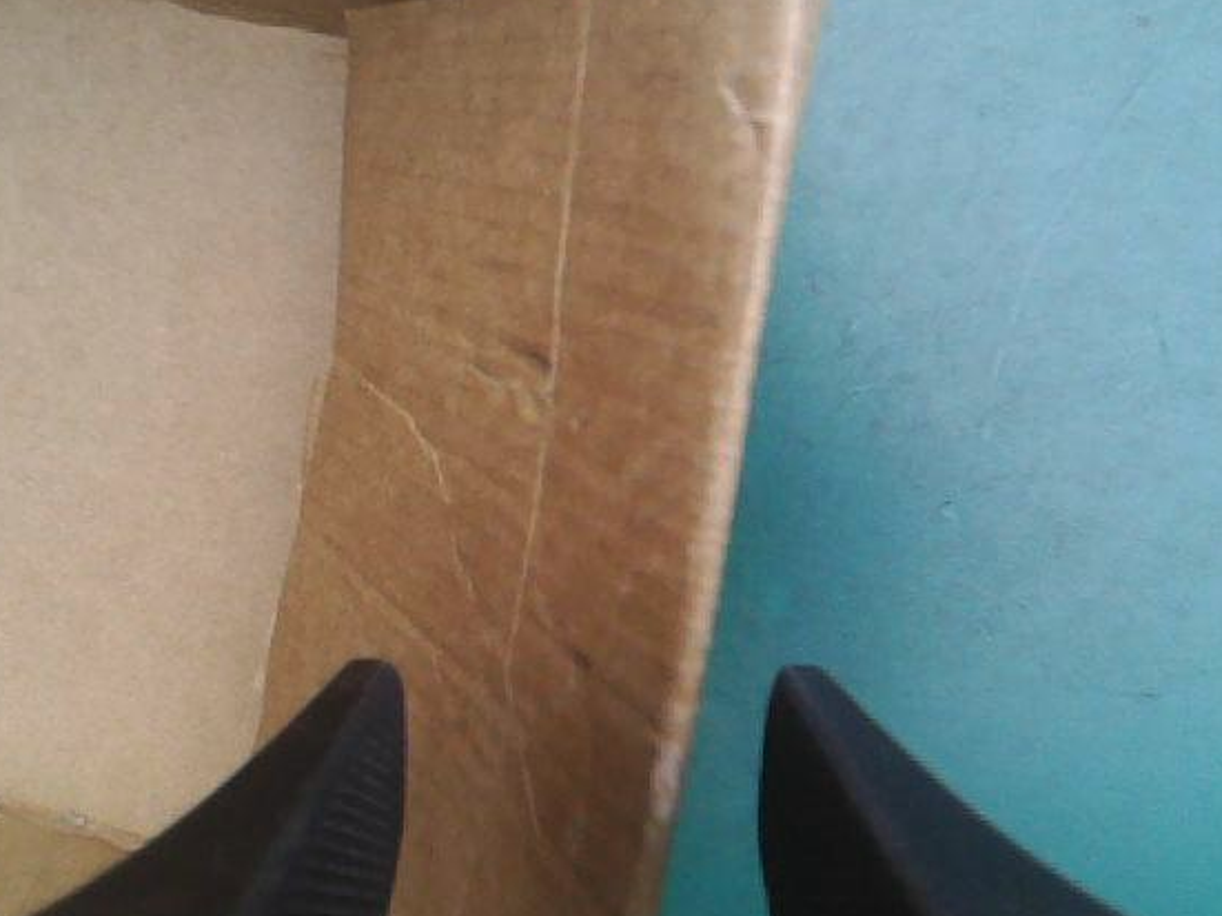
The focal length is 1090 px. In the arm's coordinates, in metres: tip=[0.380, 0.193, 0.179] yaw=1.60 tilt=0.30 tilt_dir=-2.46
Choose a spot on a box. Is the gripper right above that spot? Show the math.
Box: at (160, 500)
Spot straight below the gripper: (582, 742)
Error right in the image ≈ -0.098 m
Error up in the image ≈ 0.010 m
Image right, in the arm's axes = (cos(yaw), sin(yaw)) = (cos(1.60), sin(1.60)) = (-0.029, 1.000)
Image up, in the arm's axes = (-sin(yaw), cos(yaw)) = (-1.000, -0.029)
Move = error right × image right + error up × image up = -0.098 × (-0.029, 1.000) + 0.010 × (-1.000, -0.029) = (-0.007, -0.098) m
New position = tip + move = (0.380, 0.193) + (-0.007, -0.098) = (0.373, 0.095) m
Length of the move = √((-0.007)² + (-0.098)²) = 0.098 m
Lined up (within 0.02 m)? 0.098 ≥ 0.02, so no
